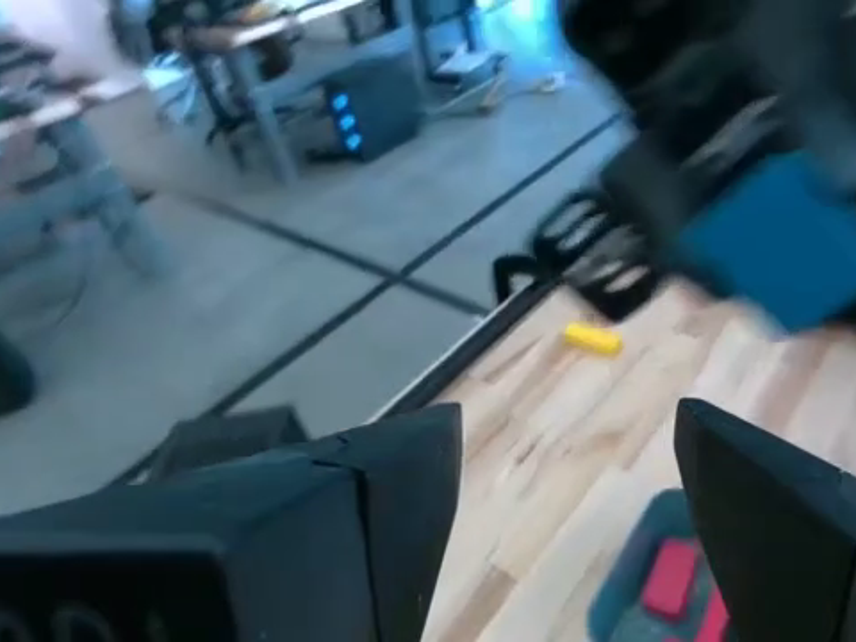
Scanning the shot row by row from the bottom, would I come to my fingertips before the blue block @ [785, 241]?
Yes.
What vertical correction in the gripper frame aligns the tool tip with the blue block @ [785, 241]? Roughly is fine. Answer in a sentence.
The TCP, moving up or down in the gripper's own frame to center on the blue block @ [785, 241], needs to go 3 cm up.
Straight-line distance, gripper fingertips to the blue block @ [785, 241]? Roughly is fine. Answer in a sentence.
Right now, the blue block @ [785, 241] is 7 cm from the gripper tips.
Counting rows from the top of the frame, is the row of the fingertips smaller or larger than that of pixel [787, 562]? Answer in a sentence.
The row number is smaller for the fingertips.
